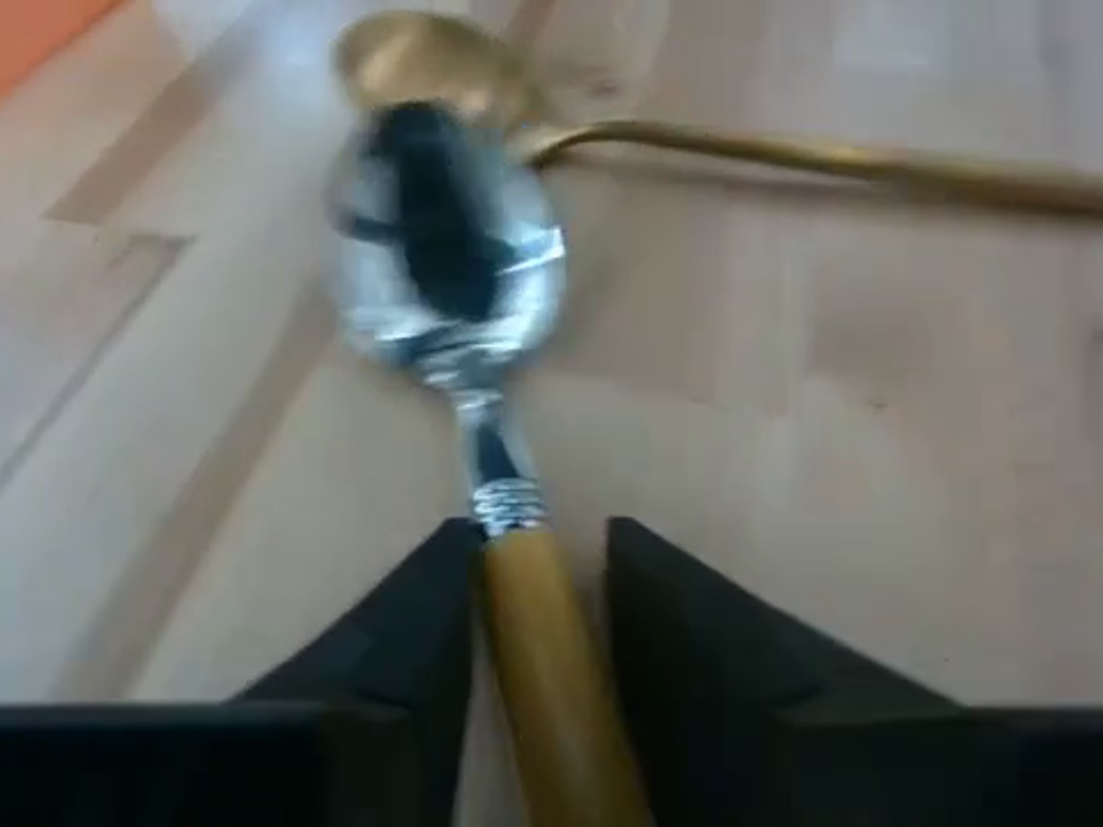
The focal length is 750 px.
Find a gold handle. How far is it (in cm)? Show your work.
Location: (575, 766)
Edges: (507, 701), (604, 672)
Size in pixels = √((604 − 507)² + (701 − 672)²) = 101 px
Actual size ≈ 1.2 cm
Depth = focal length × actual size / size in pixels = 750 × 1.2 / 101 = 8.9 cm
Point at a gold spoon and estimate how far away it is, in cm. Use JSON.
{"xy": [412, 56], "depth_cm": 14.8}
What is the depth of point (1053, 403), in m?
0.112
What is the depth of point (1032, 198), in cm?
13.6
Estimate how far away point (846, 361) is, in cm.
12.1
